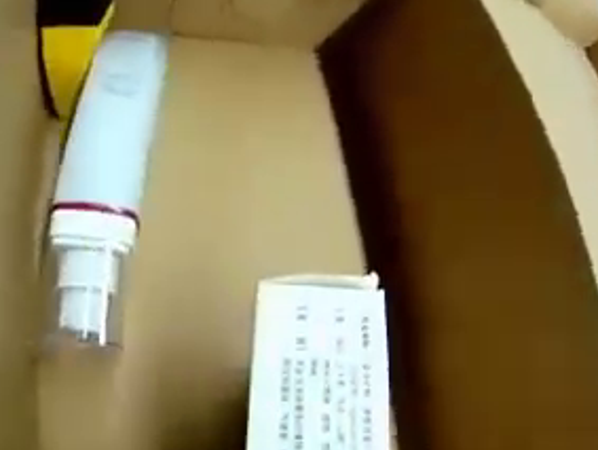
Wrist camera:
How far off is the box seen at <495, 222> from whoever took this picture?
Answer:
14.5 cm.
Kindly provide the distance between the tube seen at <106, 184> and the point at <286, 51>.
Answer:
13.4 cm.
How far away from the viewer does the tube seen at <106, 184> sit?
Answer:
12.7 cm.
So how far away from us is the point at <286, 51> in this picture?
Answer:
22.3 cm.
